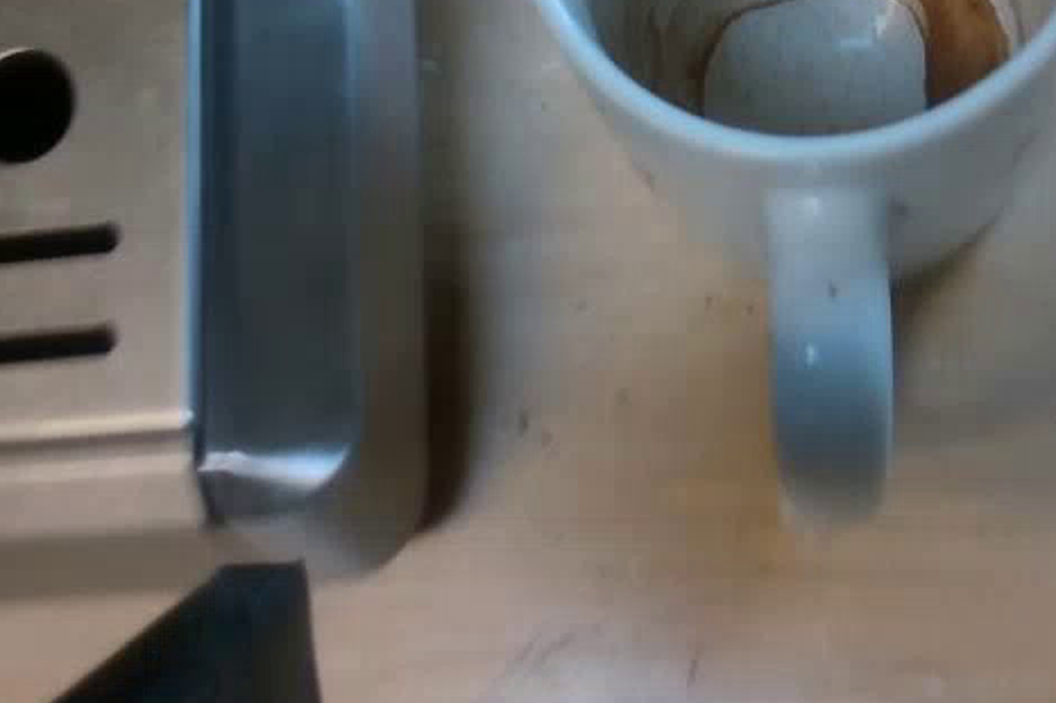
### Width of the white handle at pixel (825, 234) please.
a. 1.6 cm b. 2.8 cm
a.

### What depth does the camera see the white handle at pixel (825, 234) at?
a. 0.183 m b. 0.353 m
a.

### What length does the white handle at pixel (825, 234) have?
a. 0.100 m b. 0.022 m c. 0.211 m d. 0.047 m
d.

